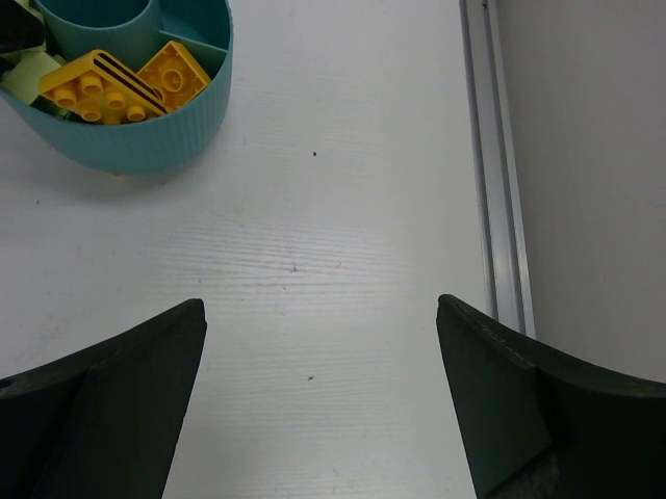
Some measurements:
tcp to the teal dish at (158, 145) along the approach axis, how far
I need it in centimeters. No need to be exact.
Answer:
That'd be 14cm.
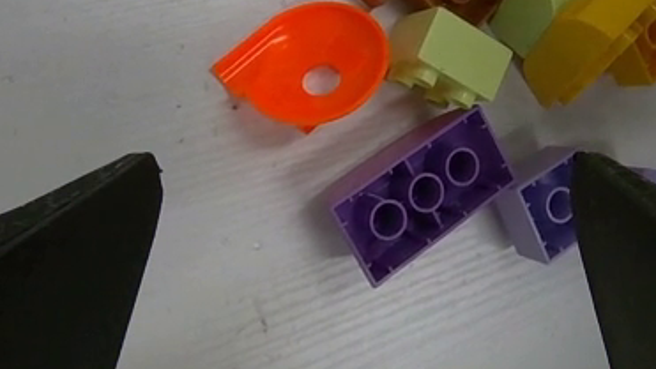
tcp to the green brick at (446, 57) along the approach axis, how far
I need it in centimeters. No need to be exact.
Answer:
That'd be 7cm.
